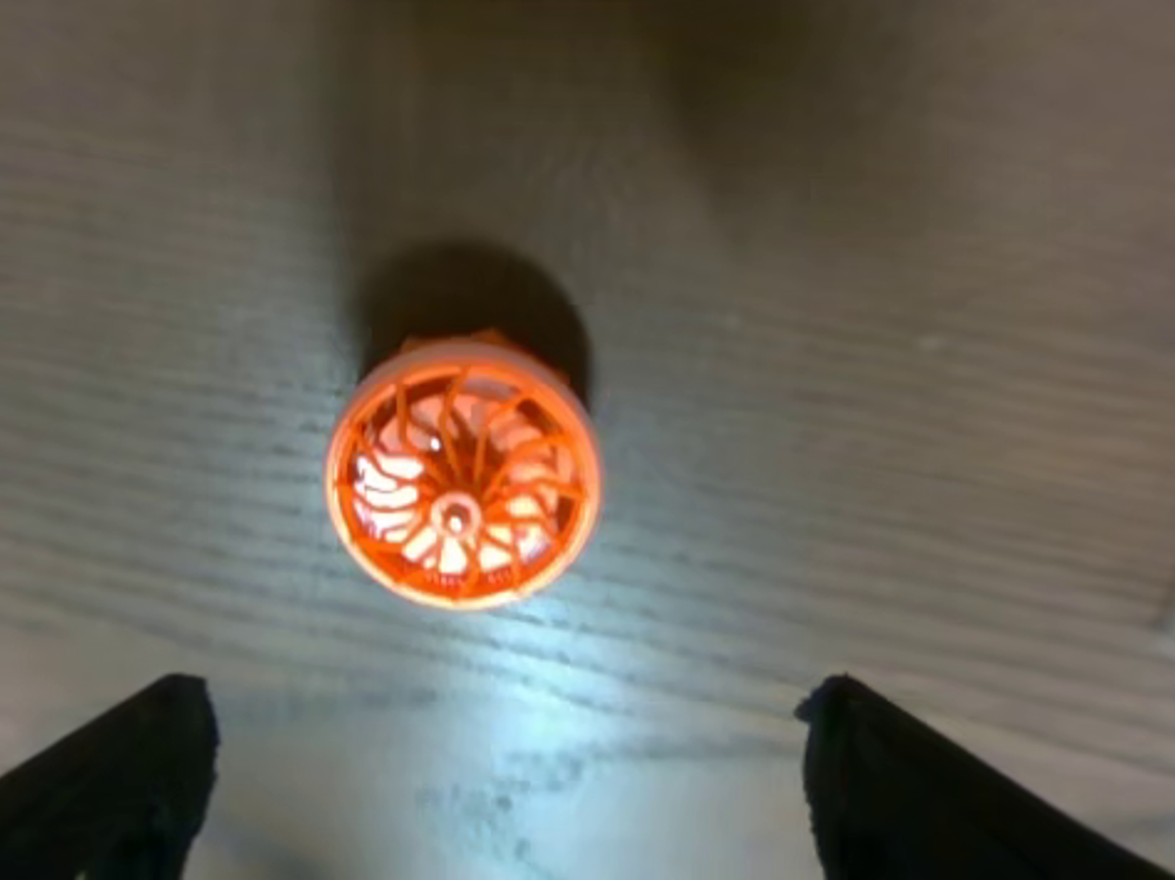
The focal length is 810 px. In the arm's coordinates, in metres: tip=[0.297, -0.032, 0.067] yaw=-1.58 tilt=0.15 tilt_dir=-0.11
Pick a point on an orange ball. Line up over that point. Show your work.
Orange ball: pixel (462, 472)
Where the gripper would land: (487, 535)
Offset right in the picture ≈ -0.004 m
Offset up in the picture ≈ 0.012 m
Picture right, in the arm's axes = (cos(yaw), sin(yaw)) = (cos(-1.58), sin(-1.58)) = (-0.009, -1.000)
Picture up, in the arm's axes = (-sin(yaw), cos(yaw)) = (1.000, -0.009)
Move = offset right · picture right + offset up · picture up = -0.004 · (-0.009, -1.000) + 0.012 · (1.000, -0.009) = (0.012, 0.004) m
Goal = tip + move = (0.297, -0.032) + (0.012, 0.004) = (0.309, -0.028) m
Distance to move = √(0.012² + 0.004²) = 0.013 m
Lined up before the move (within 0.02 m)? 0.013 < 0.02, so yes
